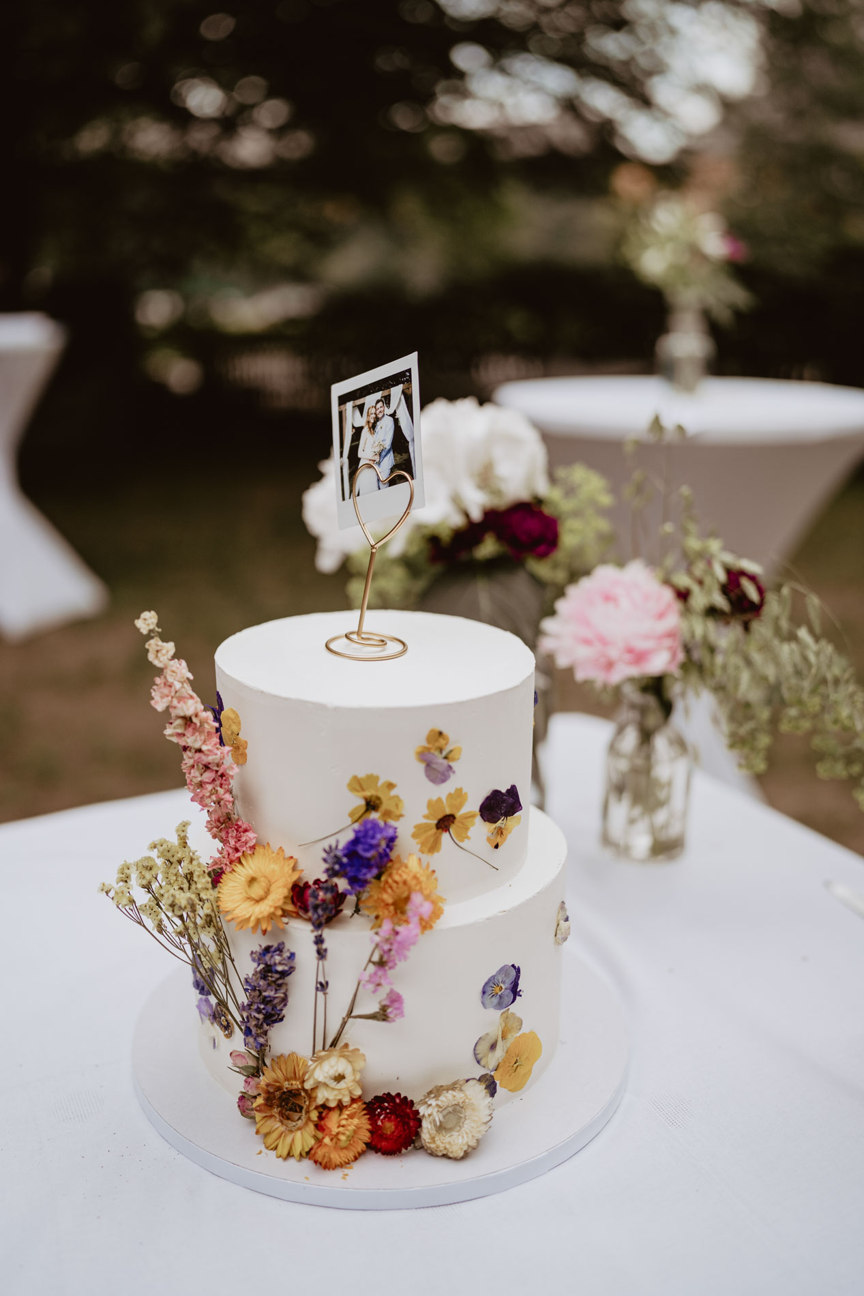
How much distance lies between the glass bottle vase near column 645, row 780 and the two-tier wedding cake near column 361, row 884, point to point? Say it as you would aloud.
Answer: Forty-one centimetres
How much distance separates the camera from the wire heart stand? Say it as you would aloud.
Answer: Eighty-five centimetres
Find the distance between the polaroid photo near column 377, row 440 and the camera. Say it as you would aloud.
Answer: Eighty-one centimetres
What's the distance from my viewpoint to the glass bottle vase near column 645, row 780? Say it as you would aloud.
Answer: One hundred ten centimetres
